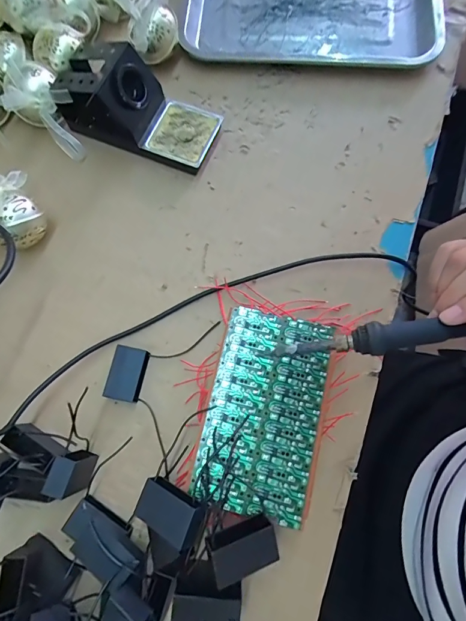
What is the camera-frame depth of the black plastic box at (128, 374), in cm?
33.7
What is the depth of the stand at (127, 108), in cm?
37.9
